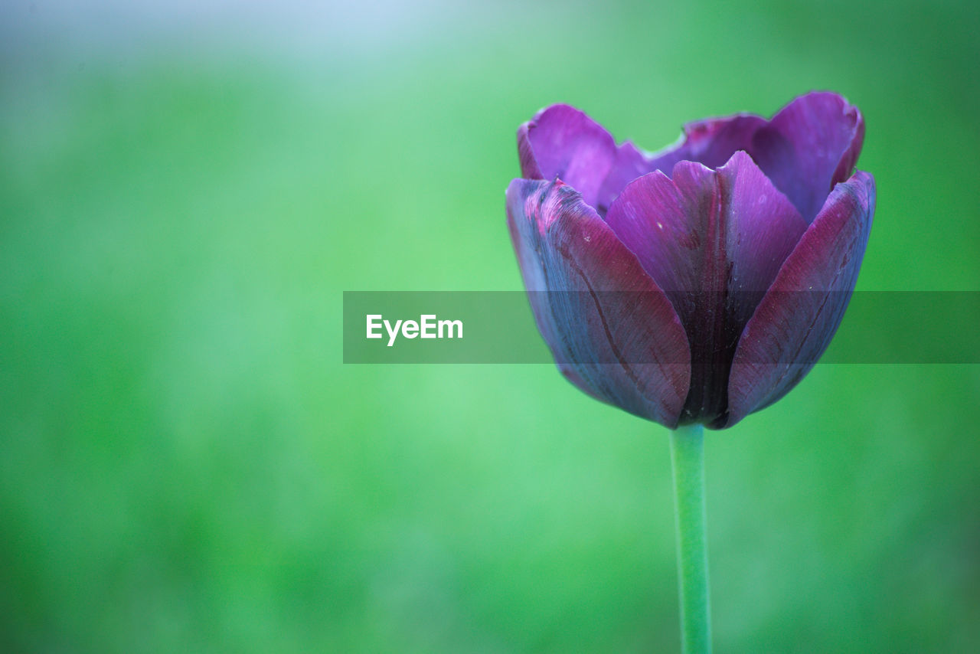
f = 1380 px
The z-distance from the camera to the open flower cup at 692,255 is 225 millimetres.
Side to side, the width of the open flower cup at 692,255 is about 58 millimetres.
